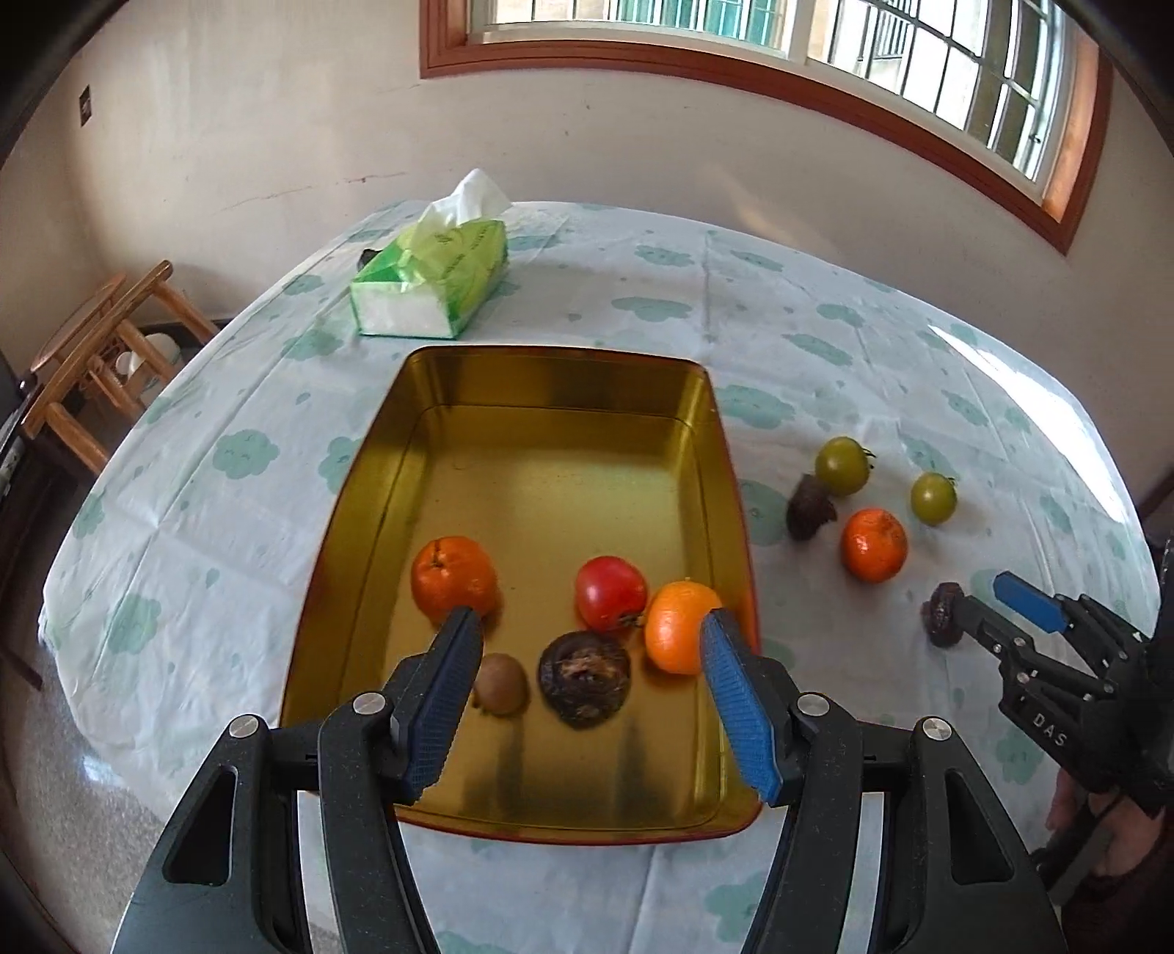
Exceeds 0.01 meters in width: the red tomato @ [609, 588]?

yes

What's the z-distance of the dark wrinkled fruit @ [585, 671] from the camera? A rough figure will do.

I'd estimate 0.17 meters.

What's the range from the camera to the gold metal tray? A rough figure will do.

The camera is 0.26 meters from the gold metal tray.

